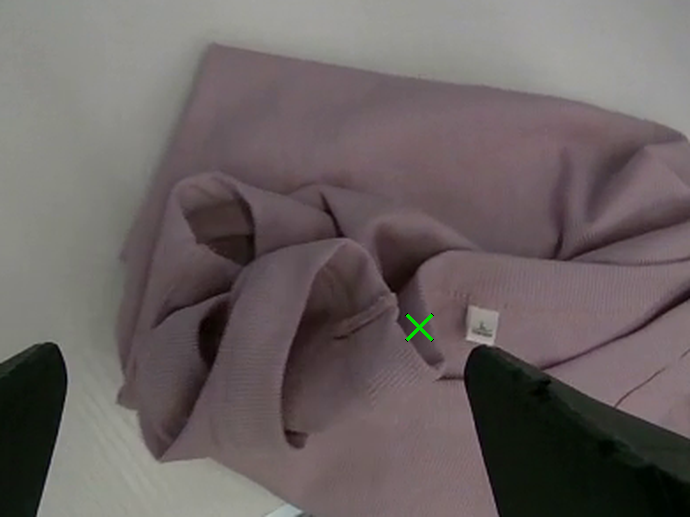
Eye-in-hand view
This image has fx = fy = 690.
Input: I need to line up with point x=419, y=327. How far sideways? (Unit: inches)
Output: Laterally, point x=419, y=327 lies away from the gripper tips by 2.0 inches right.
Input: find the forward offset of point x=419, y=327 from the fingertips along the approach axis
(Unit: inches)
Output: Measured along the approach axis, the fingertips are short of point x=419, y=327 by 2.5 inches.
